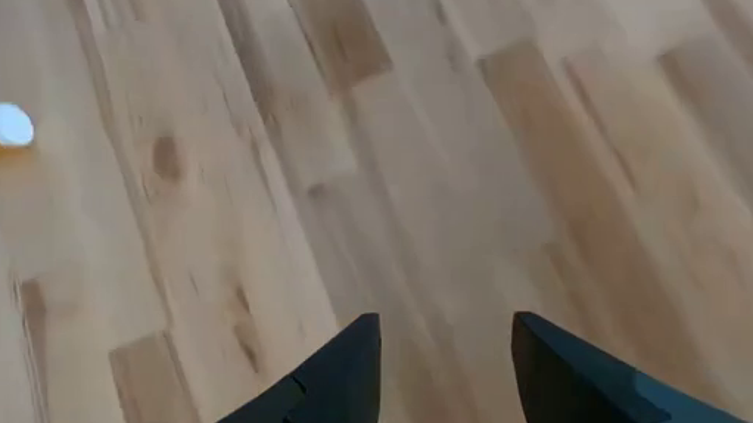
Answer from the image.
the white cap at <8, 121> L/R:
left
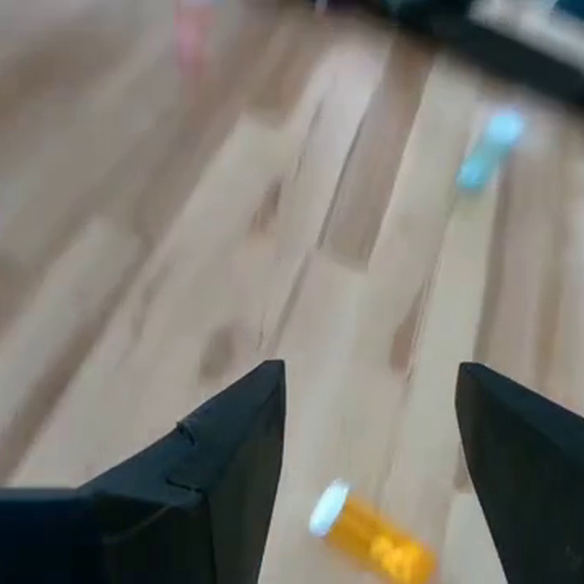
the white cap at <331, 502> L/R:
left
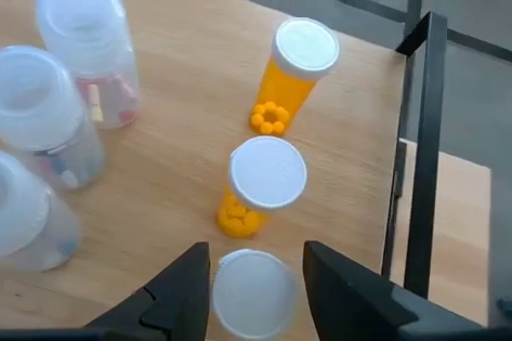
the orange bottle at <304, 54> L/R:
right
